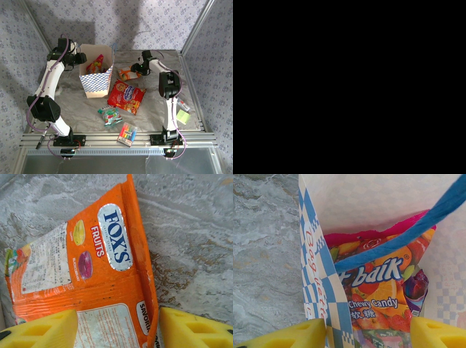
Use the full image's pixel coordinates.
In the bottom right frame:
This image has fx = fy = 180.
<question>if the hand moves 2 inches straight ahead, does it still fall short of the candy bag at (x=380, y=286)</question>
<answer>Yes</answer>
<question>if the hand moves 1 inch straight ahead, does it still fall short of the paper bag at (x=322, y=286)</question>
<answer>No</answer>
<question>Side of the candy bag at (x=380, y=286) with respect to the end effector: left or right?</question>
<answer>Right</answer>
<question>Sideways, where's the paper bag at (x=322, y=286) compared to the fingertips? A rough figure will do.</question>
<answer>Left 1 inch</answer>
